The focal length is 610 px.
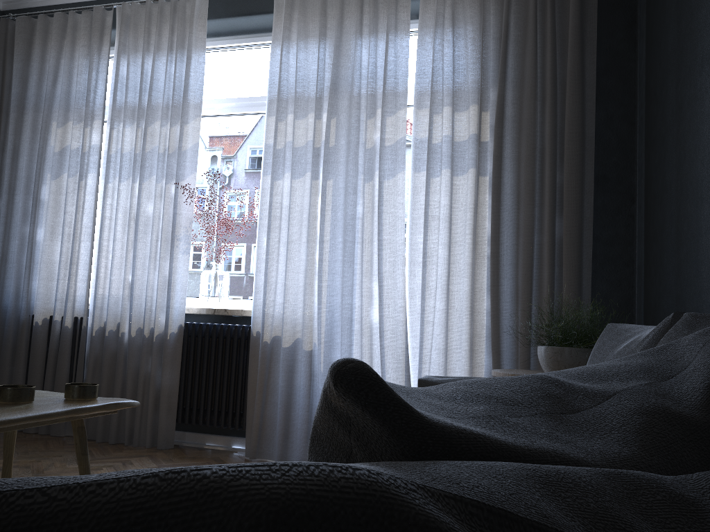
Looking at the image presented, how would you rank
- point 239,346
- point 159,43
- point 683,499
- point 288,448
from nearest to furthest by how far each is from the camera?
point 683,499
point 288,448
point 239,346
point 159,43

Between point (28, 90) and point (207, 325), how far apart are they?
214 centimetres

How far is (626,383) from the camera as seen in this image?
57 centimetres

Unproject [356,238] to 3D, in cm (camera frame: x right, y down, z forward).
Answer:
(1, -20, 338)

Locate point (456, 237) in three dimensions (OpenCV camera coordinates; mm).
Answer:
(532, -202, 3221)

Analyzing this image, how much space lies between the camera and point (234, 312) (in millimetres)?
3692

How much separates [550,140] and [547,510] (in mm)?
3080

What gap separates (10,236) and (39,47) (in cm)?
129

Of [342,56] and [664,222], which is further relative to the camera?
[342,56]

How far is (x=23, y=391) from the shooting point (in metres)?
1.28

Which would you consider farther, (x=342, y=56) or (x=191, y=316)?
(x=191, y=316)

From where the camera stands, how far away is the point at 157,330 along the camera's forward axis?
143 inches

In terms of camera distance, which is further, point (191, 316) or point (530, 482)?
point (191, 316)

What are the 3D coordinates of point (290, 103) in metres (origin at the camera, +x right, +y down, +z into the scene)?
(-0.38, -1.01, 3.61)

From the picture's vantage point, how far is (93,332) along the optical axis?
3744 mm

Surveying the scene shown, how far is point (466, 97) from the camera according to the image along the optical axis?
10.8 feet

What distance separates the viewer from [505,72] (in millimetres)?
3240

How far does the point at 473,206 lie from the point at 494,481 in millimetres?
3041

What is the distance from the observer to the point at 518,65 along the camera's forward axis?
3.27 metres

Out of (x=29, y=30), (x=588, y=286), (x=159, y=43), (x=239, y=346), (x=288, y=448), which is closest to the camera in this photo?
(x=588, y=286)

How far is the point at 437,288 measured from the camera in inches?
128

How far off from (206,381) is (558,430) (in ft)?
10.9

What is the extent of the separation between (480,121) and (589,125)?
0.55m
